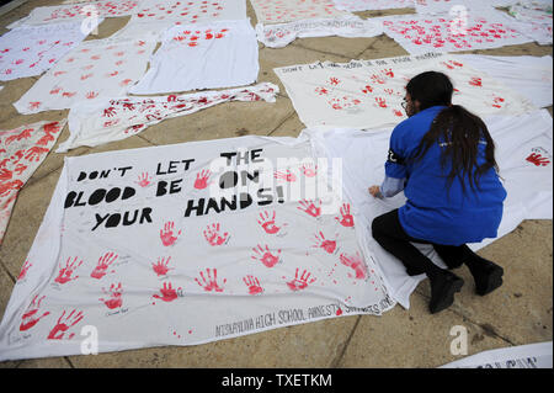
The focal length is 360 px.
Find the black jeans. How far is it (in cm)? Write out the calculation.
Pixel: (410, 253)
Opposite edges: (372, 228), (459, 265)
Span in pixels = sqrt((459 - 372)^2 + (265 - 228)^2) = 95 px
Physical span ≈ 43.4 cm
Depth = focal length * physical span / span in pixels = 360 * 43.4 / 95 = 164.5 cm
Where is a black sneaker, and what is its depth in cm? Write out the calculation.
Pixel: (443, 291)
Opposite edges: (432, 313), (452, 274)
Span in pixels = sqrt((452 - 432)^2 + (313 - 274)^2) = 44 px
Physical span ≈ 18.2 cm
Depth = focal length * physical span / span in pixels = 360 * 18.2 / 44 = 148.9 cm
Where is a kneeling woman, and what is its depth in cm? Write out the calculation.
Pixel: (441, 190)
Opposite edges: (431, 72), (448, 306)
Span in pixels = sqrt((448 - 431)^2 + (306 - 72)^2) = 235 px
Physical span ≈ 92.8 cm
Depth = focal length * physical span / span in pixels = 360 * 92.8 / 235 = 142.2 cm
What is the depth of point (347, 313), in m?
1.58
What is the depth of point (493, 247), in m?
1.75
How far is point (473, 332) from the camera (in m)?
1.49
